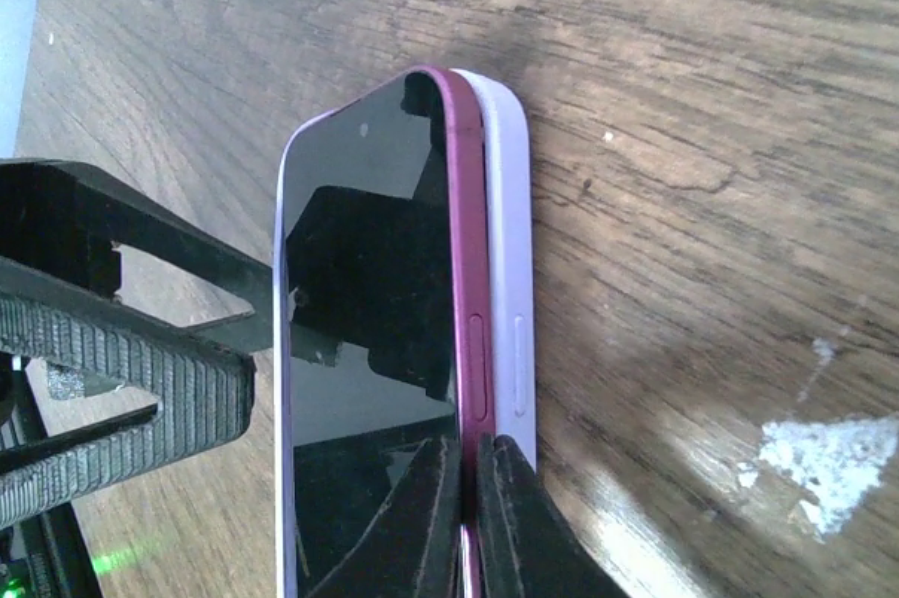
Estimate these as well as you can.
how far is the hand from the phone @ x=380, y=240 at the finger tips
A rough figure will do. Tell me briefly.
Answer:
Right now, the phone @ x=380, y=240 is 5 cm from the gripper tips.
